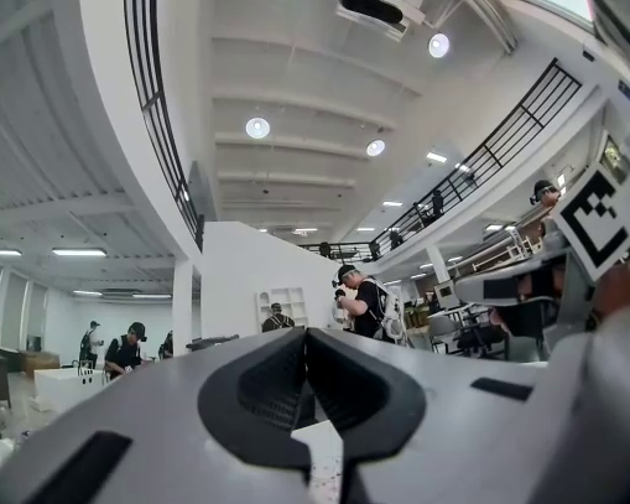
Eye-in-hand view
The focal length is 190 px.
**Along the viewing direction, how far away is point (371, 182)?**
It's roughly 780.6 centimetres from the lens.

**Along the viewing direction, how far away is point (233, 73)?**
It's roughly 319.7 centimetres from the lens.

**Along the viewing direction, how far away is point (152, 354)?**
It's roughly 412.9 centimetres from the lens.

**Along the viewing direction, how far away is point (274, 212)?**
It's roughly 901.6 centimetres from the lens.

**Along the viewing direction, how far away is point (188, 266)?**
It's roughly 295.2 centimetres from the lens.

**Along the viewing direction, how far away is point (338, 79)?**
It's roughly 392.9 centimetres from the lens.

